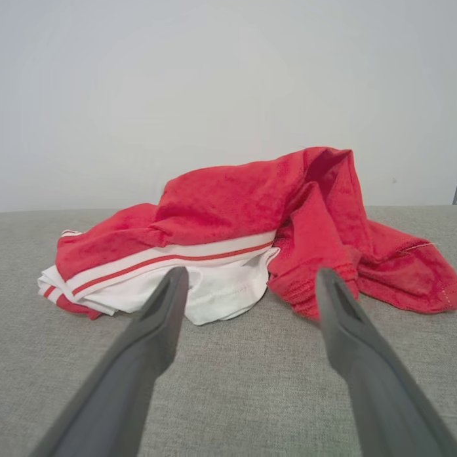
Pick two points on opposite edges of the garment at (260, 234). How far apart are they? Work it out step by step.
Physical size ≈ 26.2 cm
Edges: (58, 244), (393, 229)
Apparent size = √((393 - 58)² + (244 - 229)²) = 335 px
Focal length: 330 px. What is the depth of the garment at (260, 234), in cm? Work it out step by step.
Depth = focal length × physical size / apparent size = 330 × 26.2 / 335 = 25.8 cm
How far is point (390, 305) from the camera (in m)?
0.23
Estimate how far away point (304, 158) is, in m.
0.26
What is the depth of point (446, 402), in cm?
16.7
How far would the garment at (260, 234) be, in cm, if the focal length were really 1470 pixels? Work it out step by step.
Depth = focal length × physical size / apparent size = 1470 × 26.2 / 335 = 115.0 cm
